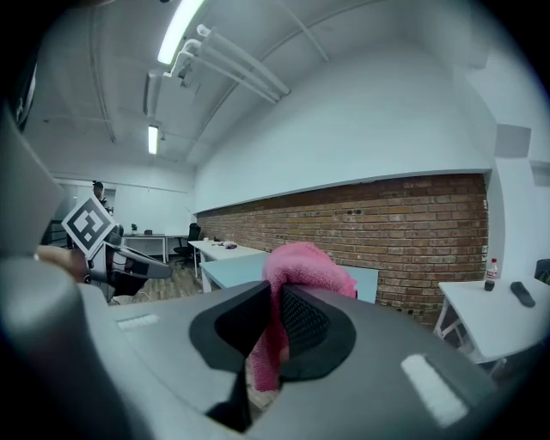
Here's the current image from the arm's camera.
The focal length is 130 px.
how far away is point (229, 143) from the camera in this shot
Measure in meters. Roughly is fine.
2.28 m

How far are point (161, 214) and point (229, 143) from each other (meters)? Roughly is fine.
3.23 m

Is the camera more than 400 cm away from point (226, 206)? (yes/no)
no

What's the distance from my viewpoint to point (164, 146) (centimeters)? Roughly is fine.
277 cm

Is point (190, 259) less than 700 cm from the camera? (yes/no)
yes

